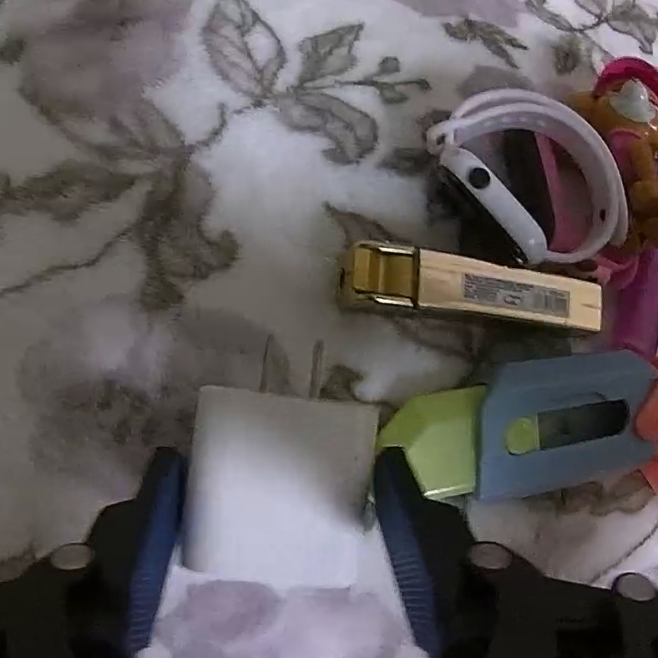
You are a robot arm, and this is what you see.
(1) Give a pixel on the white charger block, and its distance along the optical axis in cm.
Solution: 276,473, 11 cm
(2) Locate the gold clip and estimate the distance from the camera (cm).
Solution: 468,290, 13 cm
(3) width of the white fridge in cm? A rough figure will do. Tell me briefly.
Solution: I can't see the white fridge here.
